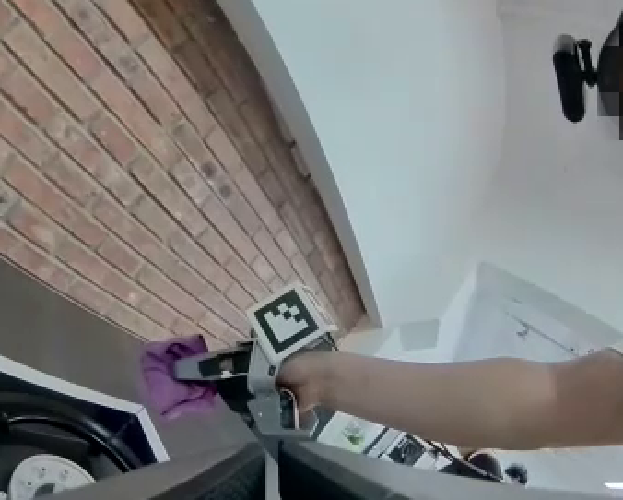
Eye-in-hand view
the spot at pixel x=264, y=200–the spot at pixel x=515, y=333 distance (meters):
3.77
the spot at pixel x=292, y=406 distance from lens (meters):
0.27
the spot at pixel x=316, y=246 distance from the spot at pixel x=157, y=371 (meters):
0.80
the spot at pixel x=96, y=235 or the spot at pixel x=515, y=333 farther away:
spot at pixel x=515, y=333
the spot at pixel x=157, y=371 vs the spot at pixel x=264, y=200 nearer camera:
spot at pixel x=157, y=371
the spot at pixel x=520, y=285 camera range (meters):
1.49
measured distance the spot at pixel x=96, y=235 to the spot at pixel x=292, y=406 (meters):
0.54
